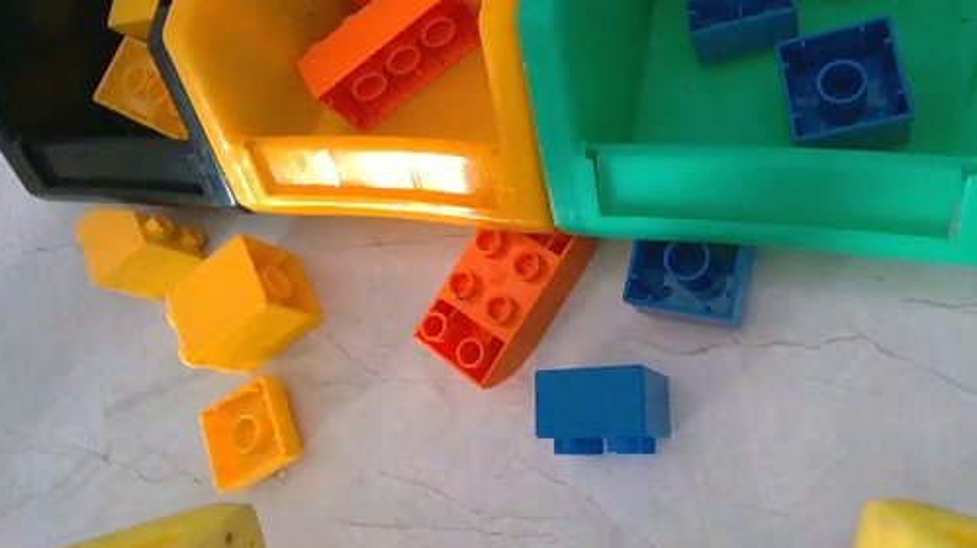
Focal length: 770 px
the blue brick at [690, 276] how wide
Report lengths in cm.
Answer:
2.1 cm.
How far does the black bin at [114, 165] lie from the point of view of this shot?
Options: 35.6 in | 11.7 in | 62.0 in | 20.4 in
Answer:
11.7 in
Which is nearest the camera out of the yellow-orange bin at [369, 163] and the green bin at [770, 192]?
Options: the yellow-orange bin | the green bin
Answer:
the green bin
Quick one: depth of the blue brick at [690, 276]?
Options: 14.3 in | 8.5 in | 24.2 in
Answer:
8.5 in
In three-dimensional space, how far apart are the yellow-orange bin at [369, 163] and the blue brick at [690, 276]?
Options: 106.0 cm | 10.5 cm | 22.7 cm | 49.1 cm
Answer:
10.5 cm
